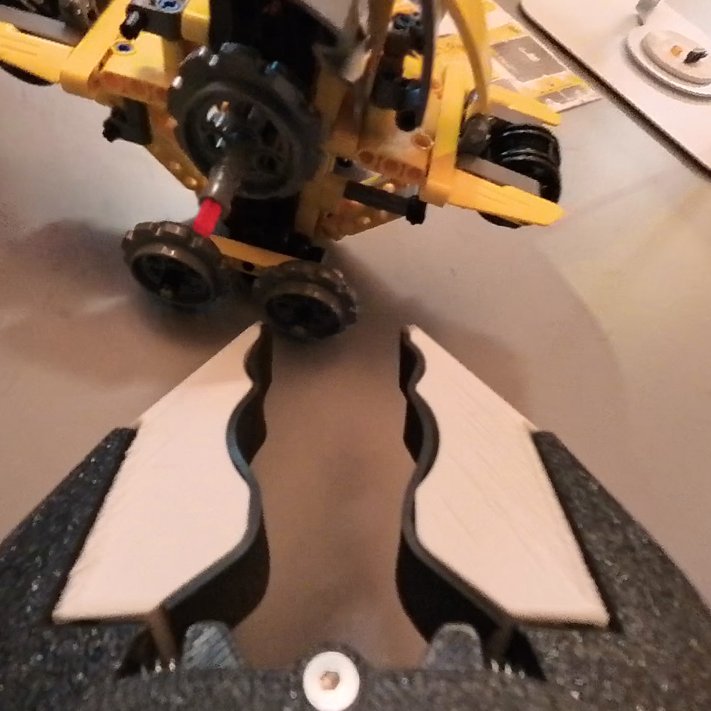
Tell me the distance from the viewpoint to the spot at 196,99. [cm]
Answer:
11.5cm
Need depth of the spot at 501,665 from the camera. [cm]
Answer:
6.5cm
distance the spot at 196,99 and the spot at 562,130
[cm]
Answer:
28.1cm
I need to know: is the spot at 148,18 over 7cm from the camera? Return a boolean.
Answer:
True
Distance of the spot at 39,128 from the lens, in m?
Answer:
0.222m
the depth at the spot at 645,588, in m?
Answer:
0.066m
